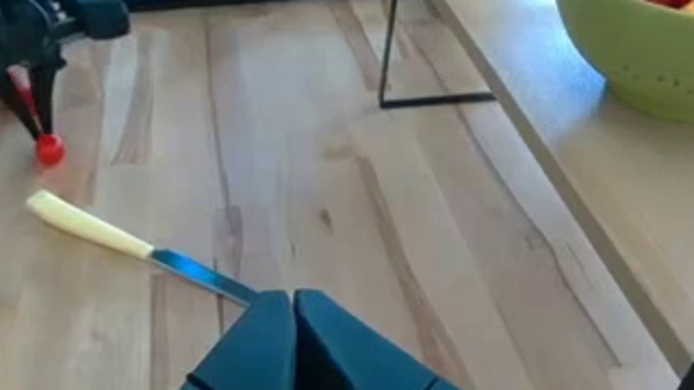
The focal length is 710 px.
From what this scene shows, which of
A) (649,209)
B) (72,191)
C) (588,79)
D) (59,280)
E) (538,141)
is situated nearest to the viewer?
(649,209)

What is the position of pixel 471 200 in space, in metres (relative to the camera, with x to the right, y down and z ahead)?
(0.090, 0.004, 0.545)

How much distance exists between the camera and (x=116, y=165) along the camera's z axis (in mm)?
551

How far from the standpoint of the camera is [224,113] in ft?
2.02

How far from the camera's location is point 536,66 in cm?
41.1

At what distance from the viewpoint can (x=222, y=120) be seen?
1.995ft

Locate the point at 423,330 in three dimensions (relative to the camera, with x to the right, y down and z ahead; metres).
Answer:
(0.046, 0.084, 0.446)

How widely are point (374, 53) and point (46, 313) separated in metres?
0.42

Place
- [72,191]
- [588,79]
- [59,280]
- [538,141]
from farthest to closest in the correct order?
[72,191]
[59,280]
[588,79]
[538,141]

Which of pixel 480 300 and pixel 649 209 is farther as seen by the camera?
pixel 480 300

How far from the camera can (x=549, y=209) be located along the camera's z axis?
1.784ft

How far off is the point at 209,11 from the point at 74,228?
1.212 ft

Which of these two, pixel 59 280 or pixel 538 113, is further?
pixel 59 280

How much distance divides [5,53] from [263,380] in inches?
18.68

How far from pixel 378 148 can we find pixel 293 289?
0.17 meters

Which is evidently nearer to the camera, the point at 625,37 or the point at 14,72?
the point at 625,37

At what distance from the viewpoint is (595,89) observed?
0.39 meters

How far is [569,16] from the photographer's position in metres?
0.35

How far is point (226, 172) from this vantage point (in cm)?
55.4

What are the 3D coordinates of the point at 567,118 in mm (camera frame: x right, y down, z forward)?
(107, -38, 372)

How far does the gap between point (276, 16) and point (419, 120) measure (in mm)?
238

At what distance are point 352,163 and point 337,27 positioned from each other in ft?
0.78

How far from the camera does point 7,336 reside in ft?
1.35
